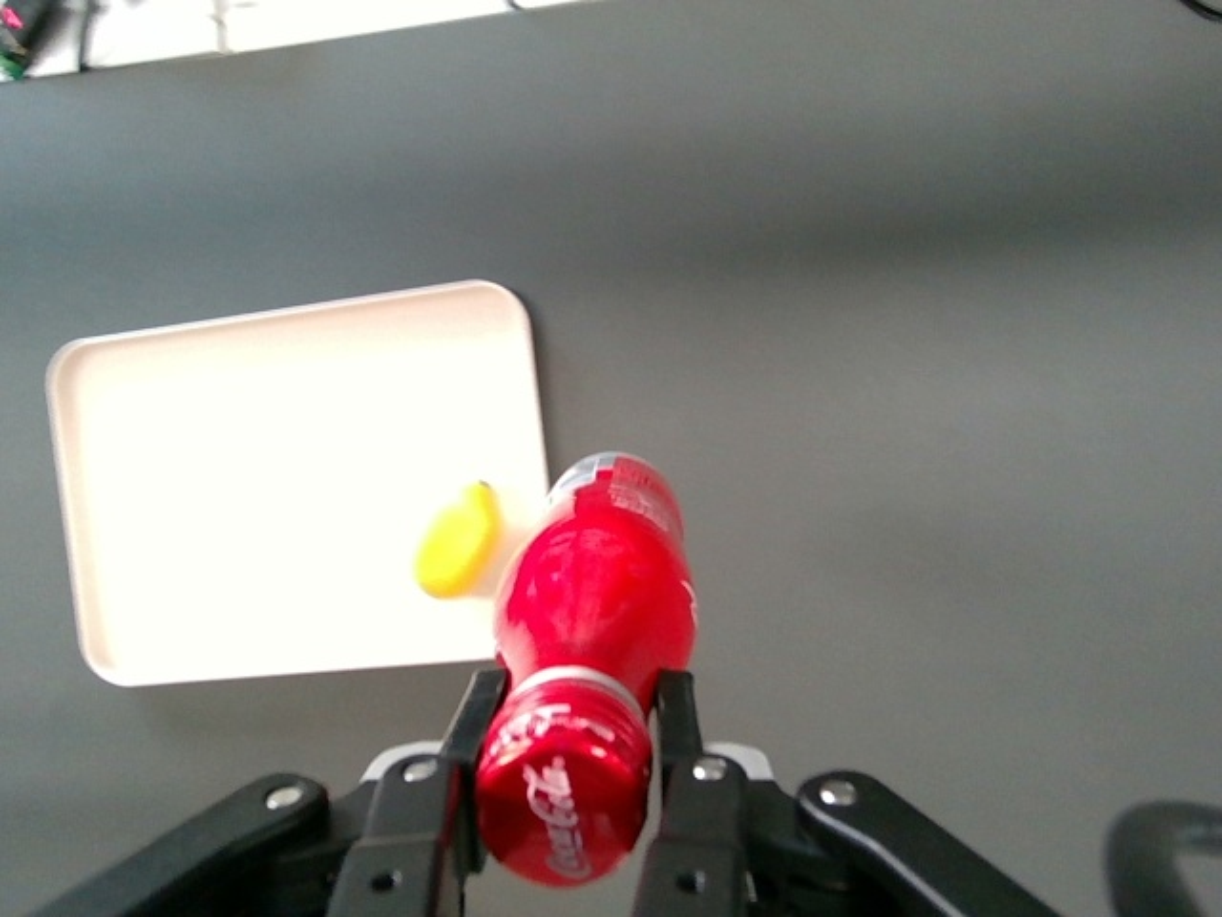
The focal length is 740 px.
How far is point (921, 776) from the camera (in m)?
0.49
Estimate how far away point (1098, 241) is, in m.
0.47
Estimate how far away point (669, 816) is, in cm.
9.8
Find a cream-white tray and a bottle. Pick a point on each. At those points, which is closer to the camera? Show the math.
Cream-white tray: pixel (230, 480), depth ≈ 53.6 cm
Bottle: pixel (592, 593), depth ≈ 14.8 cm
Depths: 14.8 < 53.6
Closer to the camera: bottle
